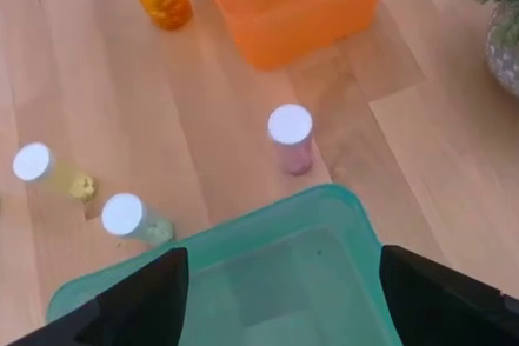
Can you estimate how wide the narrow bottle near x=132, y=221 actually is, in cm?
2.3 cm
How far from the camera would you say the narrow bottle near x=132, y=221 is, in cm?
22.4 cm
